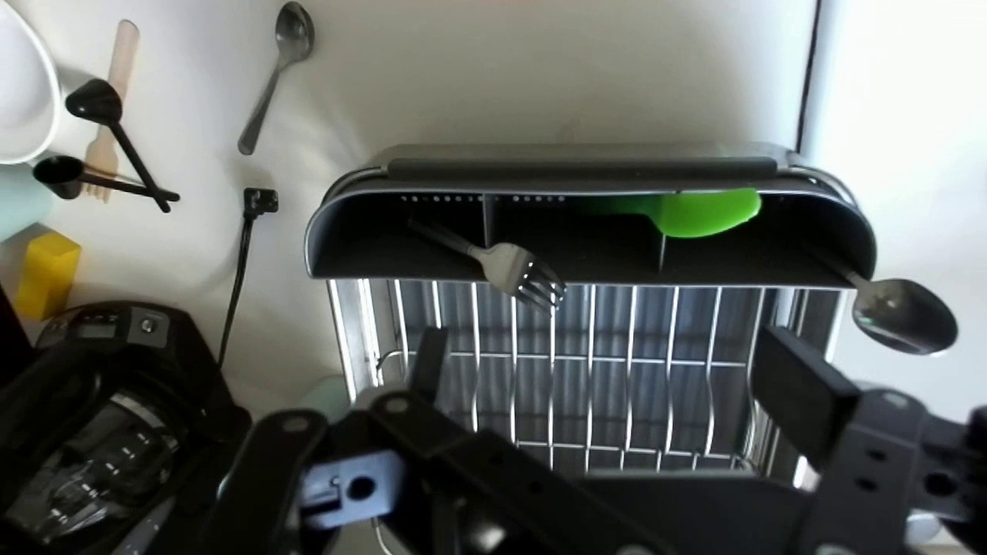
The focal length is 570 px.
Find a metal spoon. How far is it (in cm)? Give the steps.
Position in the image: (904, 314)
Endpoints: (865, 332), (885, 280)
Span in the image = sqrt((885 - 865)^2 + (332 - 280)^2) = 56 px
Physical span ≈ 2.8 cm
Depth = focal length * physical span / span in the image = 570 * 2.8 / 56 = 28.5 cm
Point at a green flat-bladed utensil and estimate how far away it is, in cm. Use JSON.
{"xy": [709, 213], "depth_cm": 29.4}
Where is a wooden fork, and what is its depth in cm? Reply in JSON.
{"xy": [116, 74], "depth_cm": 44.9}
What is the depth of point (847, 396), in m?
0.123
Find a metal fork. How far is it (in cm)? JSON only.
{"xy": [510, 266], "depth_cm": 30.8}
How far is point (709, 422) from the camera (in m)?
0.464
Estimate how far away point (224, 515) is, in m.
0.085
